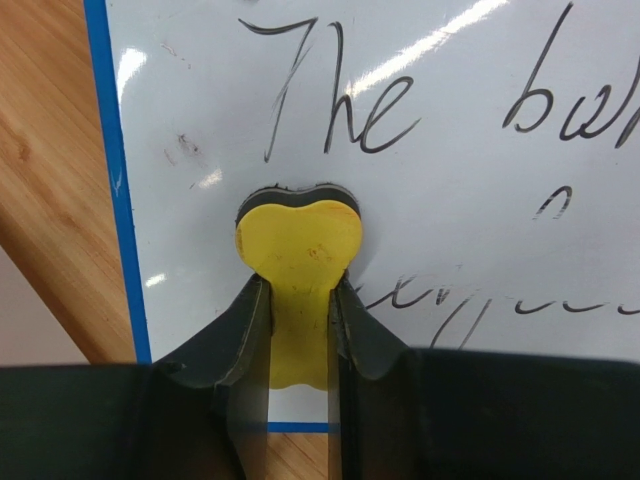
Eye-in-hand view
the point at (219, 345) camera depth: 3.4 inches.
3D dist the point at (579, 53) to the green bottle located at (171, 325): Not in frame.
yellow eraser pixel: (299, 235)
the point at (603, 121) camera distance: 5.4 inches.
